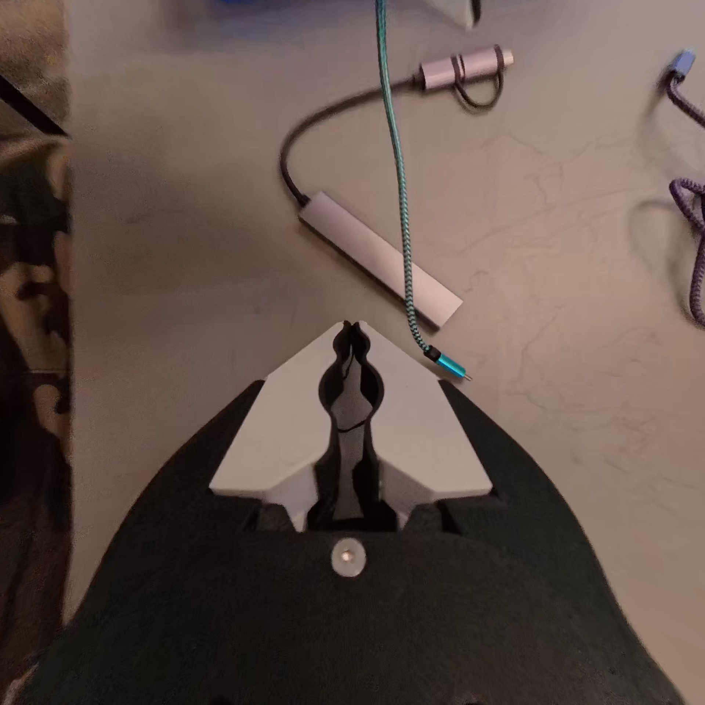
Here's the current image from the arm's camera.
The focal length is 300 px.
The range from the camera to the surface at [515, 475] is 6.7 cm.
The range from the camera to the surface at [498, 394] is 15.7 cm.
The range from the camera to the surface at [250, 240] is 18.1 cm.
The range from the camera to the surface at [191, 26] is 20.9 cm.
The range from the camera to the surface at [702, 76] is 18.0 cm.
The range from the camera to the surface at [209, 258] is 18.0 cm.
